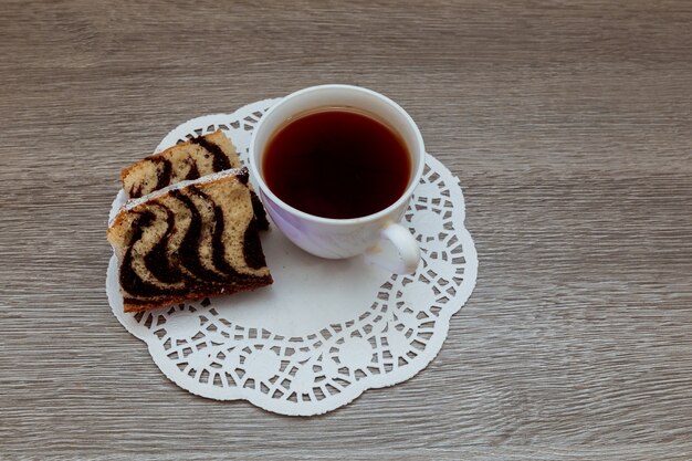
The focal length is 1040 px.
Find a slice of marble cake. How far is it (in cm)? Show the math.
Location: (189, 243)
Endpoints: (121, 268), (255, 219)
Apparent size = √((255 - 121)² + (268 - 219)²) = 143 px
True size ≈ 7.5 cm
Depth = focal length · true size / apparent size = 1040 · 7.5 / 143 = 54.5 cm
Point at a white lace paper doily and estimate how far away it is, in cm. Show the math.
Location: (315, 308)
Endpoints: (149, 345), (474, 269)
Apparent size = √((474 - 149)² + (345 - 269)²) = 334 px
True size ≈ 17.5 cm
Depth = focal length · true size / apparent size = 1040 · 17.5 / 334 = 54.5 cm
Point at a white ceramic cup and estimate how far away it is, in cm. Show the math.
Location: (345, 229)
Endpoints: (301, 90), (391, 271)
Apparent size = √((391 - 301)² + (271 - 90)²) = 202 px
True size ≈ 10.5 cm
Depth = focal length · true size / apparent size = 1040 · 10.5 / 202 = 54.1 cm
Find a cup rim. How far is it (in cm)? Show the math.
Location: (323, 219)
Endpoints: (250, 159), (425, 159)
Apparent size = 425 - 250 = 175 px
True size ≈ 9.0 cm
Depth = focal length · true size / apparent size = 1040 · 9.0 / 175 = 53.5 cm
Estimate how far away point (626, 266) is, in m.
0.580
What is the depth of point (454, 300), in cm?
55.8
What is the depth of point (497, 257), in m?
0.579
